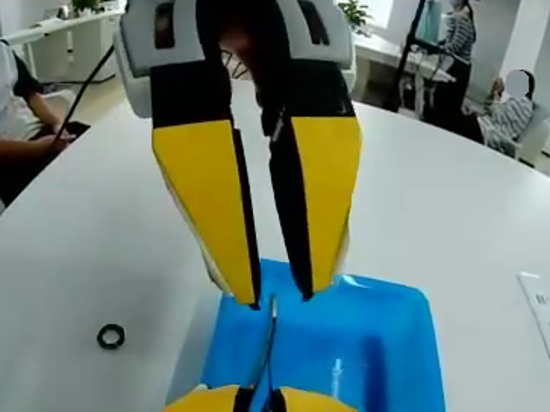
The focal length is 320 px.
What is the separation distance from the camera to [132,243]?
0.794ft

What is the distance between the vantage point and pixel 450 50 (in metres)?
1.45

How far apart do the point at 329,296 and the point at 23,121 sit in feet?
3.08

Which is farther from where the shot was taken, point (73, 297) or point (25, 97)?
point (25, 97)

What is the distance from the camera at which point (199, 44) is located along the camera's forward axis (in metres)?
0.09

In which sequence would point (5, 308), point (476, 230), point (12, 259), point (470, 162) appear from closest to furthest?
point (5, 308)
point (12, 259)
point (476, 230)
point (470, 162)

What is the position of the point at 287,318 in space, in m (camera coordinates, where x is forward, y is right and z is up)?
(0.199, 0.008, -0.073)

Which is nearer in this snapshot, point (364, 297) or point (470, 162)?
point (364, 297)

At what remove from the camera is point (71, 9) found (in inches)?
100.27

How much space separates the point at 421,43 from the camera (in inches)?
57.32

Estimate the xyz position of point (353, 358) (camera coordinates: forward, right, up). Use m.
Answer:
(0.191, 0.054, -0.100)

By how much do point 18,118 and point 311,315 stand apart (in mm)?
937

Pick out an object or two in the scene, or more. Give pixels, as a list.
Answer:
- tweezers (271,326)

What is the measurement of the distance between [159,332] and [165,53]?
0.17 meters

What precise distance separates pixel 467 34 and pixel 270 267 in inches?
79.18

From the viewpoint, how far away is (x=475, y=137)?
1813 millimetres

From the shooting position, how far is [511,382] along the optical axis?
0.18m

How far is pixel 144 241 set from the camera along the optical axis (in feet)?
0.81
